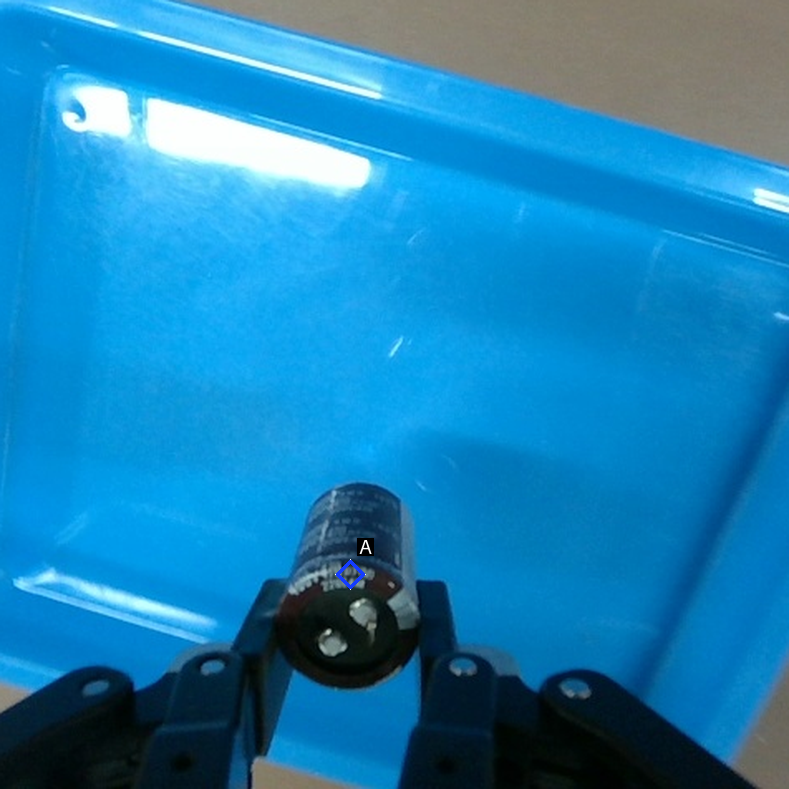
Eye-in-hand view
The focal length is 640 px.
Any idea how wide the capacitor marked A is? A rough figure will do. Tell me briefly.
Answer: Maybe 3 cm.
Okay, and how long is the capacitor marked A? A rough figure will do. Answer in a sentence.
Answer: That's around 5 cm.
